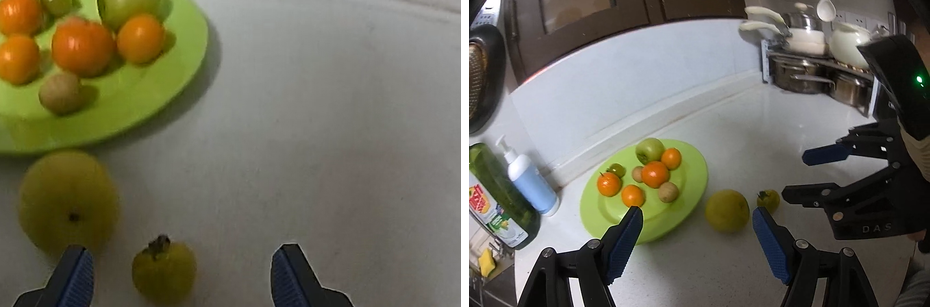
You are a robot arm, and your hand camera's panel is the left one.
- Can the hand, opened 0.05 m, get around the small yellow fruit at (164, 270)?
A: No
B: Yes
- B
